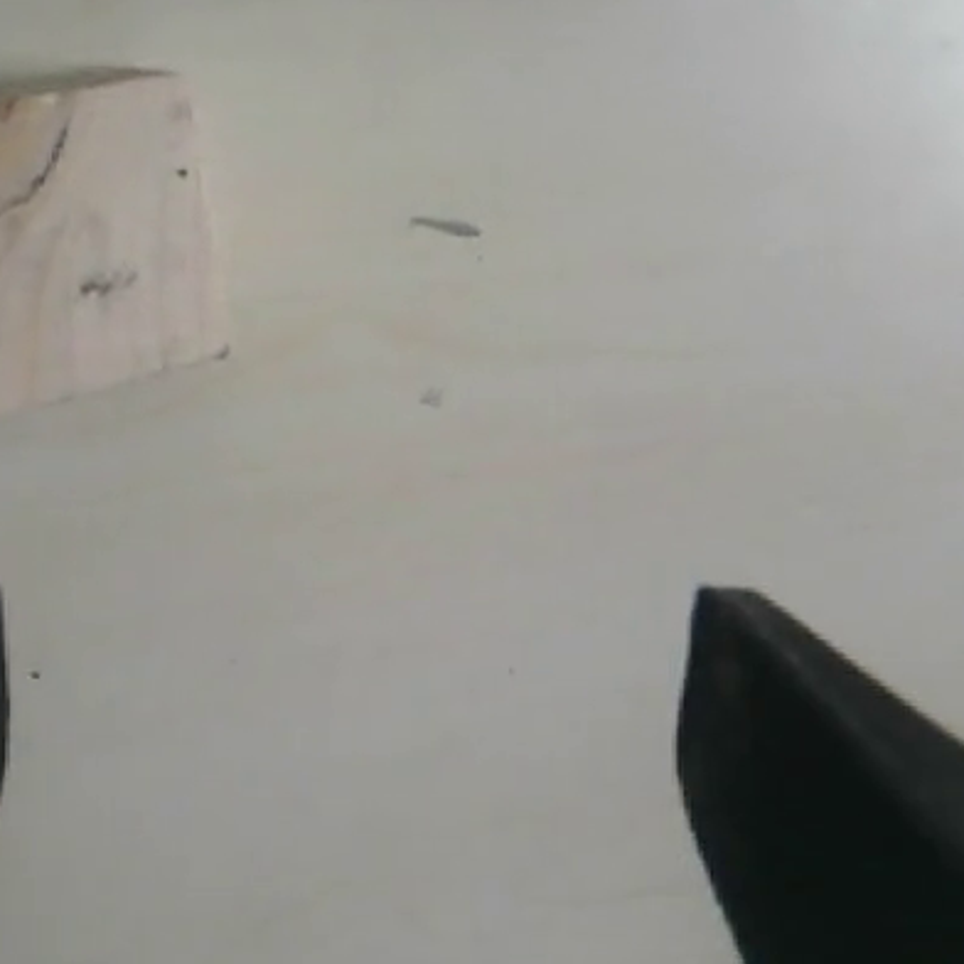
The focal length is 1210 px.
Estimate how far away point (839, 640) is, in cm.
27.9
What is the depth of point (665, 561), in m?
0.26
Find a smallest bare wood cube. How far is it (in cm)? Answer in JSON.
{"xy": [52, 217], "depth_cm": 15.8}
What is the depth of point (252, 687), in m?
0.23
